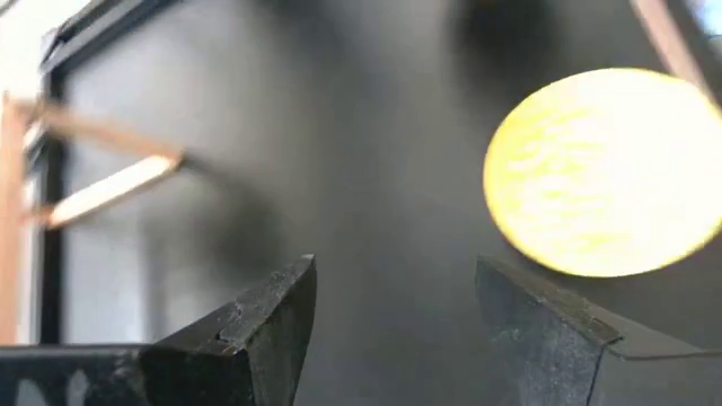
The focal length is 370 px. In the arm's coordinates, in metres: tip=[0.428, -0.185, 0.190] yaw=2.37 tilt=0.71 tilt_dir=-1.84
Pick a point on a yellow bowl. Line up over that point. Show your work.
Yellow bowl: pixel (597, 169)
Where the gripper would land: (475, 290)
Error right in the picture ≈ 0.089 m
Error up in the picture ≈ 0.077 m
Picture right, in the arm's axes = (cos(yaw), sin(yaw)) = (cos(2.37), sin(2.37)) = (-0.717, 0.697)
Picture up, in the arm's axes = (-sin(yaw), cos(yaw)) = (-0.697, -0.717)
Move = error right × picture right + error up × picture up = 0.089 × (-0.717, 0.697) + 0.077 × (-0.697, -0.717) = (-0.117, 0.007) m
New position = tip + move = (0.428, -0.185) + (-0.117, 0.007) = (0.311, -0.178) m
Distance to move = √((-0.117)² + 0.007²) = 0.117 m
Lined up before moving (within 0.02 m)? 0.117 ≥ 0.02, so no
